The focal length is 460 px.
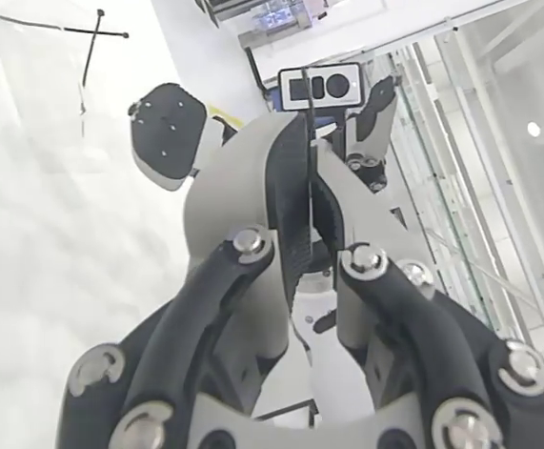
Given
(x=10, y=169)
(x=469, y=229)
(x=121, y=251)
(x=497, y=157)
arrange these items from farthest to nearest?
(x=469, y=229) → (x=497, y=157) → (x=121, y=251) → (x=10, y=169)

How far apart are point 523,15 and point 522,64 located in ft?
1.655

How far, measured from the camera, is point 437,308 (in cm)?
8.3

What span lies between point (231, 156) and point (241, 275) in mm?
33

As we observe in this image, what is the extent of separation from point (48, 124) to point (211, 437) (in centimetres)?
30.9

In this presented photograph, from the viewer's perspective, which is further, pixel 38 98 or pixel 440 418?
pixel 38 98

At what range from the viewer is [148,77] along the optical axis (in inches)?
20.52

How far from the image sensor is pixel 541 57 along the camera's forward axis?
3.450 metres

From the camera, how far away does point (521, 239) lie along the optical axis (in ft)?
15.268

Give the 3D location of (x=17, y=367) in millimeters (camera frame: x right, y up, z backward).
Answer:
(-125, -68, -238)

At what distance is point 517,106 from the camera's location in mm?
4024

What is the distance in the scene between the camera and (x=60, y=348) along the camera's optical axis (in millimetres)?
271

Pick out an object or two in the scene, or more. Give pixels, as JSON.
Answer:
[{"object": "zip tie", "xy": [311, 109]}]

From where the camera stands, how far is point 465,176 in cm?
484.7

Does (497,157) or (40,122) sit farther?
(497,157)

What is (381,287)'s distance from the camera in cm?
8.6

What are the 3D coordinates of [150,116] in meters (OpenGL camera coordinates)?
(-0.062, 0.055, -0.222)
